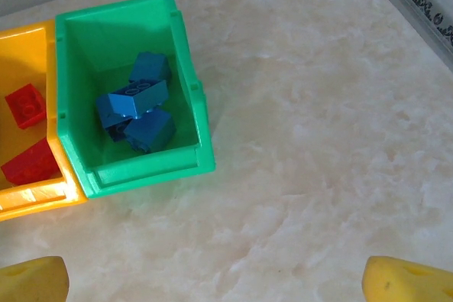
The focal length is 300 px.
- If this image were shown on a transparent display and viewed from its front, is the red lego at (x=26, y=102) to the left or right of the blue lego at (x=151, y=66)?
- left
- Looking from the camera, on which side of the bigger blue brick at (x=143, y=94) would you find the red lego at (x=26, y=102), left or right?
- left
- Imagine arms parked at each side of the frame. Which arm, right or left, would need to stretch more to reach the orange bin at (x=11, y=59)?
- right
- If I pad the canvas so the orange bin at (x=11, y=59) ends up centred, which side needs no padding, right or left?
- right
